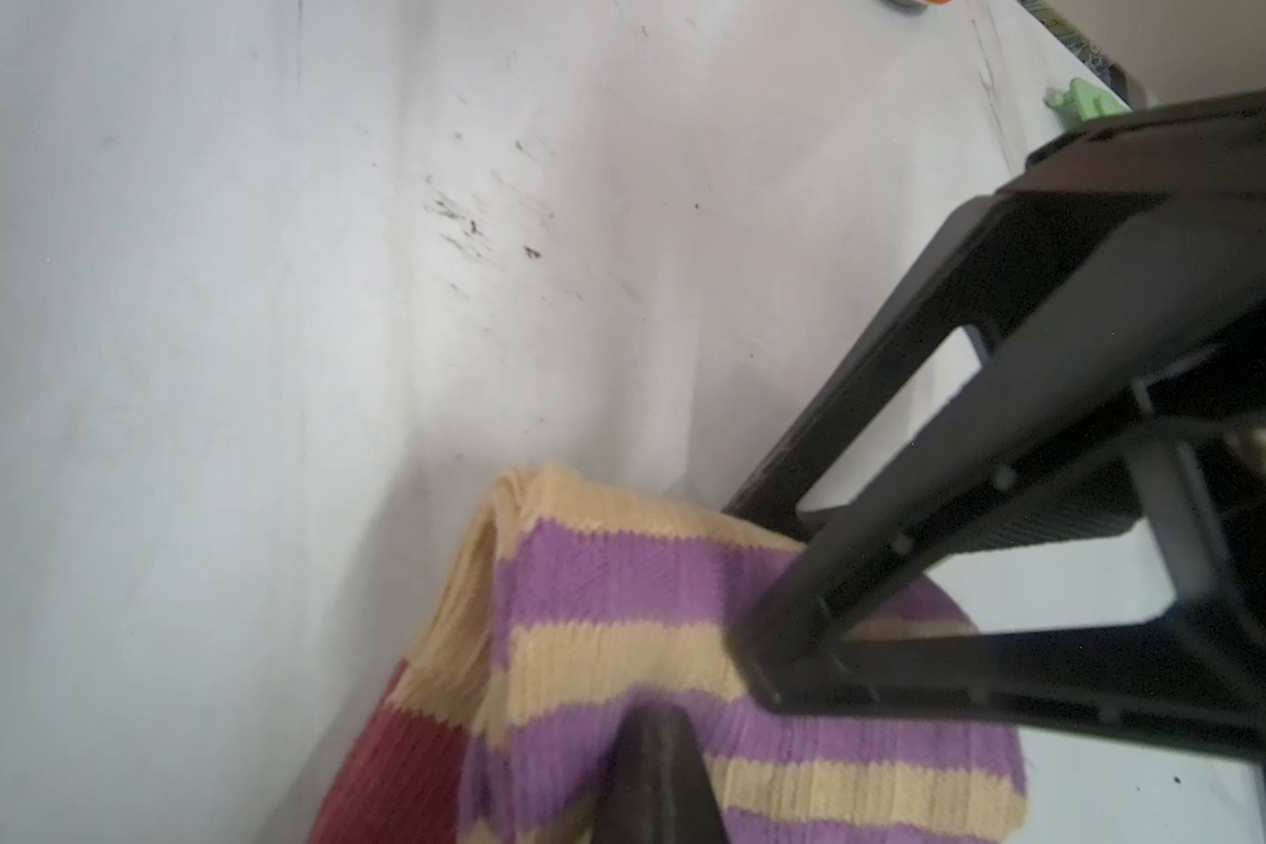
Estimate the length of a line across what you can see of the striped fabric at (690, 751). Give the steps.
Real size ≈ 10.0 cm
Endpoints: (404, 667), (997, 842)
Apparent size = √((997 - 404)² + (842 - 667)²) = 618 px
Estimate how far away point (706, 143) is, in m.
0.167
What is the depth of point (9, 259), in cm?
9.1
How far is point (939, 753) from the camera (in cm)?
9.7
